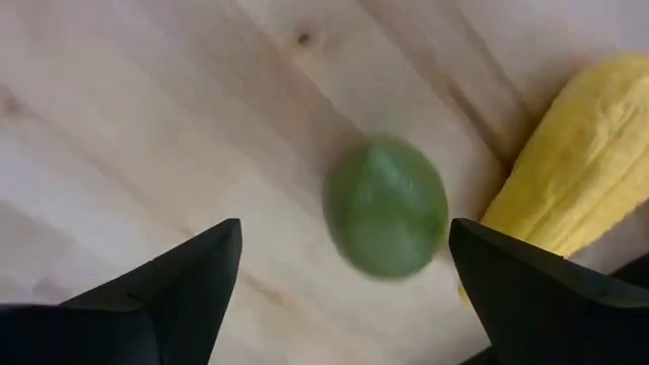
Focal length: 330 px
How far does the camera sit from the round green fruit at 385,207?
13.9 centimeters

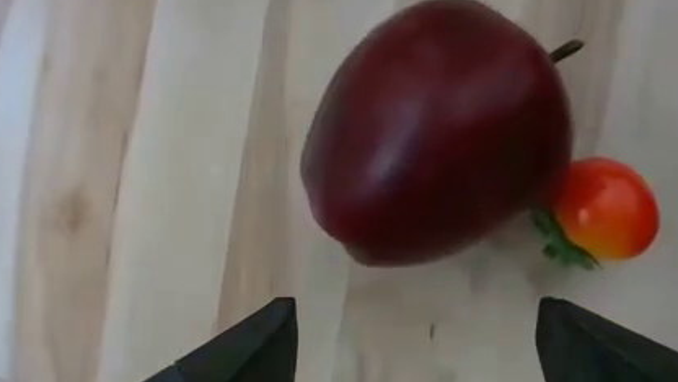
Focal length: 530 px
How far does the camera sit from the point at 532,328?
17.9 centimeters

